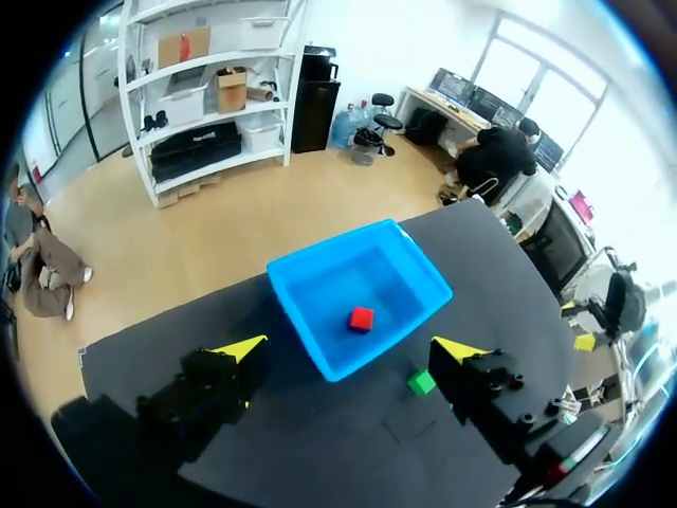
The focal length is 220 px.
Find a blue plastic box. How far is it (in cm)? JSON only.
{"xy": [372, 267], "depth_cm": 39.3}
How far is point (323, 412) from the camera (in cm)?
24.6
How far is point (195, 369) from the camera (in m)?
0.061
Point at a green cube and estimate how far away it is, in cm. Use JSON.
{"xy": [421, 383], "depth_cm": 26.9}
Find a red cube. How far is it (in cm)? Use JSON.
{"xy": [363, 316], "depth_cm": 30.4}
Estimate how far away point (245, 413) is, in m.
0.219
